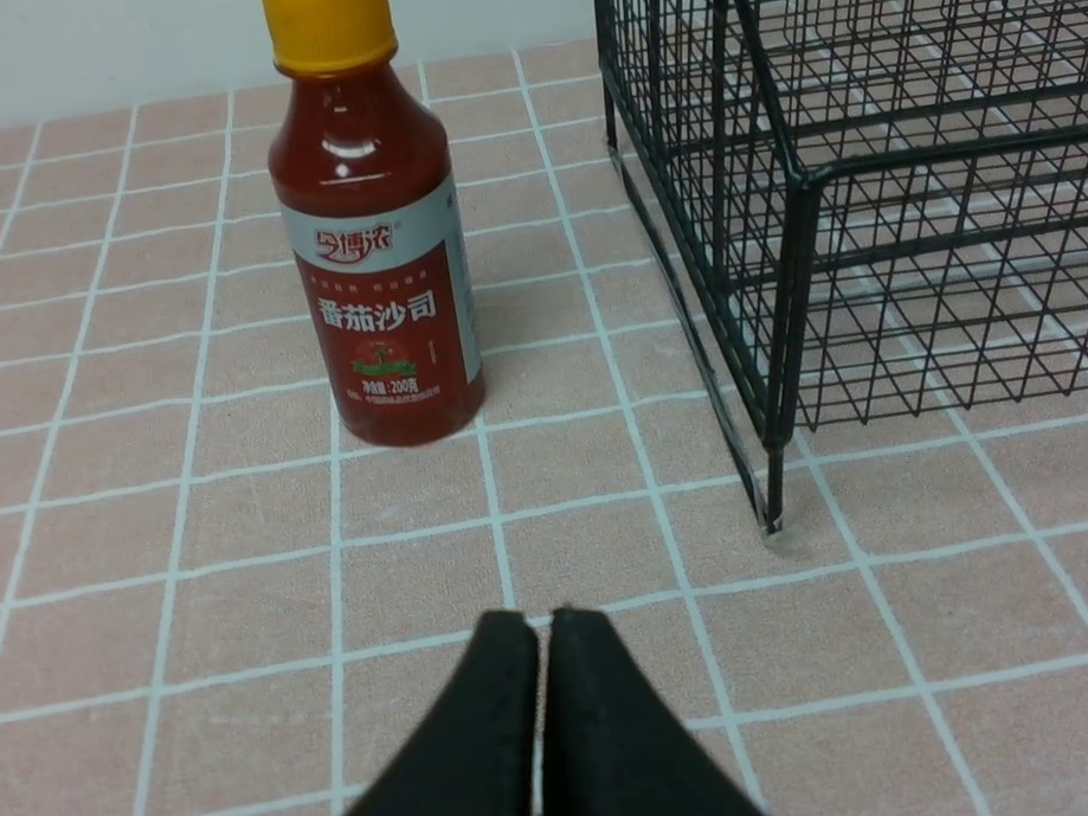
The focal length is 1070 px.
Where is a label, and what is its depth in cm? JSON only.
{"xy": [380, 262], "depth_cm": 28.5}
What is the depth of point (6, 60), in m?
0.51
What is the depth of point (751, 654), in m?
0.27
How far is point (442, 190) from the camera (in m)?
0.29
